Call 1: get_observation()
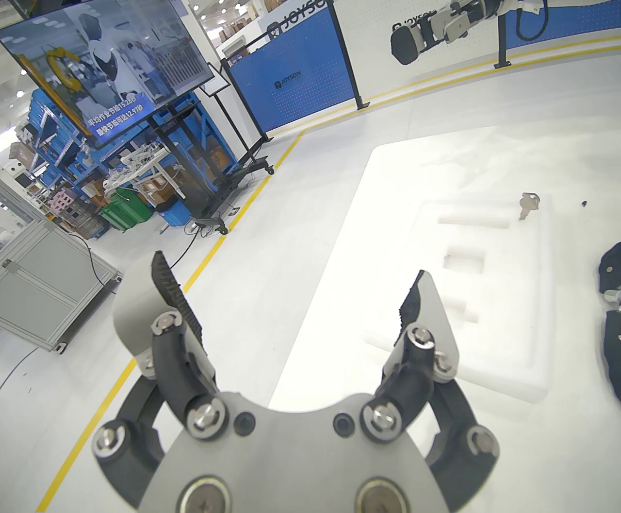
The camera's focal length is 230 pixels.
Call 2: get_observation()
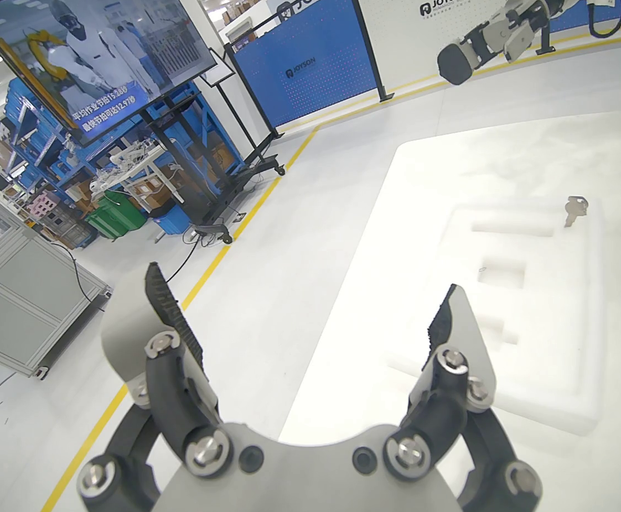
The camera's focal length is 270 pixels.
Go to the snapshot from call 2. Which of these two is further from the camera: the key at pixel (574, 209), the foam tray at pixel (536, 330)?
The key
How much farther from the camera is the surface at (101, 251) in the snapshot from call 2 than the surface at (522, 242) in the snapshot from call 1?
11.8 ft
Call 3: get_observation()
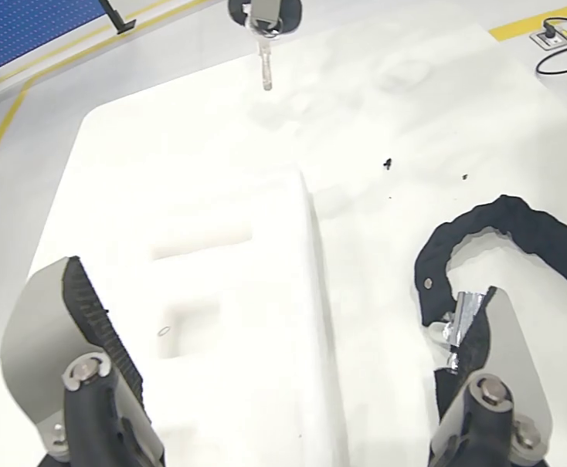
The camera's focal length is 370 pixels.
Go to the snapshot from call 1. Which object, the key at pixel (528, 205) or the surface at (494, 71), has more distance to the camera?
The surface at (494, 71)
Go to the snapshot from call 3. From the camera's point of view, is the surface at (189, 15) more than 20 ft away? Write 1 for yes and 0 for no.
0
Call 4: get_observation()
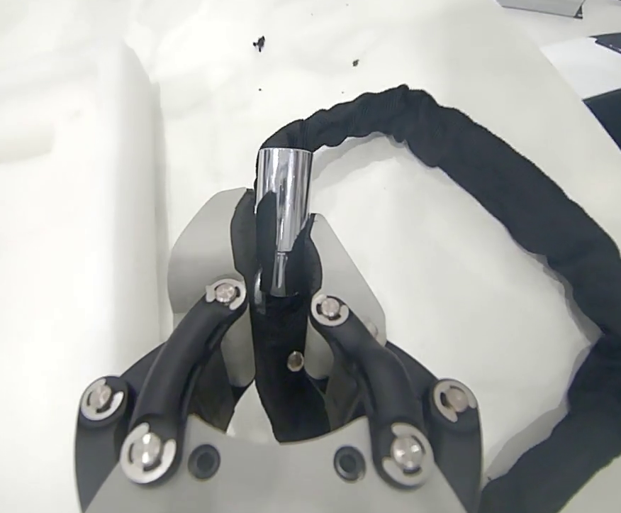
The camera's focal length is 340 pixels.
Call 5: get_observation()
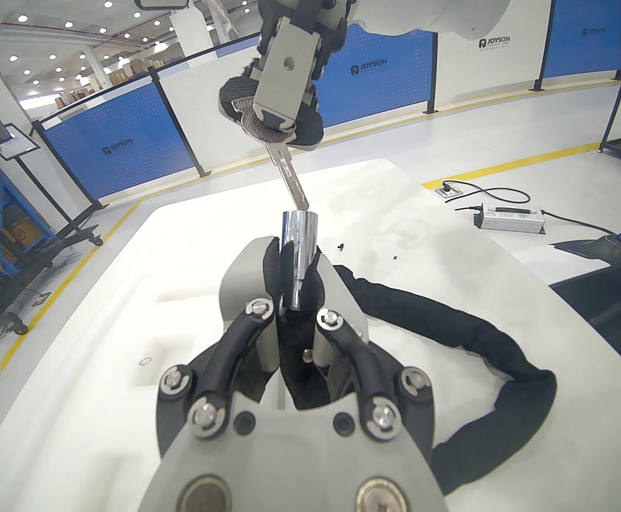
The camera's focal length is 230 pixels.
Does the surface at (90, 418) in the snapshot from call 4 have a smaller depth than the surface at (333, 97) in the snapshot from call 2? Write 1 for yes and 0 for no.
1
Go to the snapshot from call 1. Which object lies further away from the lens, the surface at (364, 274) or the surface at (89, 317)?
The surface at (89, 317)
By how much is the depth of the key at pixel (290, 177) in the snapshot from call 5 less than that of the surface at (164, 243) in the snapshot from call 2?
8.9 ft
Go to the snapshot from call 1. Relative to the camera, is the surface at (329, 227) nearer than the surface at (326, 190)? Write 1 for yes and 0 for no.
1
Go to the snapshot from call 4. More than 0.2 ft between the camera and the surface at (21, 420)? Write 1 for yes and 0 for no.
1
